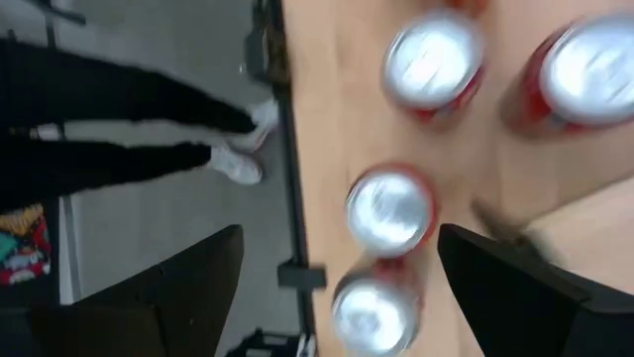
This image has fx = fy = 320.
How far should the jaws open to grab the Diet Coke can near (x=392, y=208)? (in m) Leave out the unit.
0.057
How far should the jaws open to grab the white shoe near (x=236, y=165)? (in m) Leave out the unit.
0.097
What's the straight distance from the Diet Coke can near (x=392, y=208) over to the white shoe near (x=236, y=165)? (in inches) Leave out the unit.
43.7
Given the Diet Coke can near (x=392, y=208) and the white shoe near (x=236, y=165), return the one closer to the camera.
Diet Coke can
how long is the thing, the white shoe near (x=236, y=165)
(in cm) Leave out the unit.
20.9
